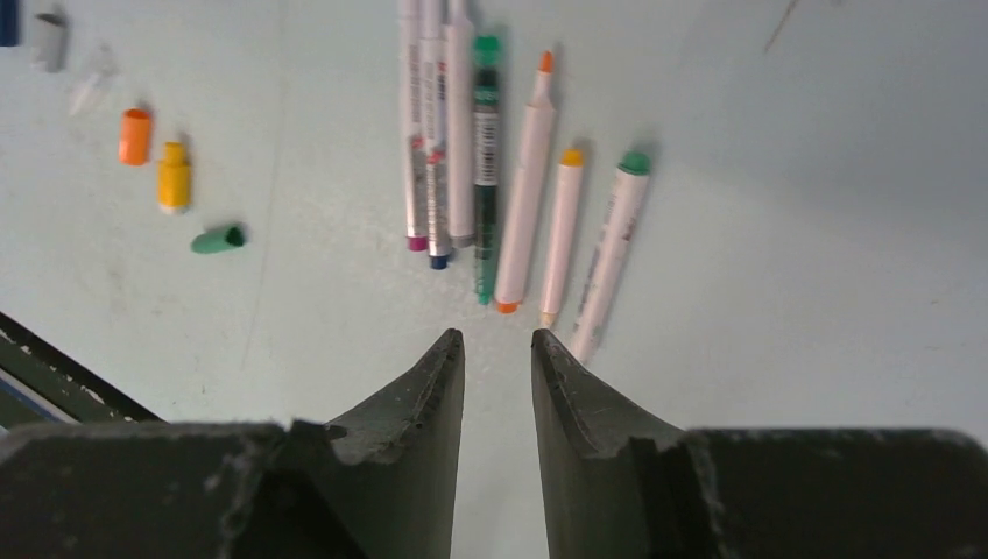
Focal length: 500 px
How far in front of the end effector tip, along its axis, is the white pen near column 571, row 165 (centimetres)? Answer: 8.2 cm
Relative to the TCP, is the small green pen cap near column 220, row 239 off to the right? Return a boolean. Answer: false
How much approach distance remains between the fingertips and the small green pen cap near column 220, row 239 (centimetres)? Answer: 11.3 cm
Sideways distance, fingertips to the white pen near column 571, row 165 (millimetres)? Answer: 30 mm right
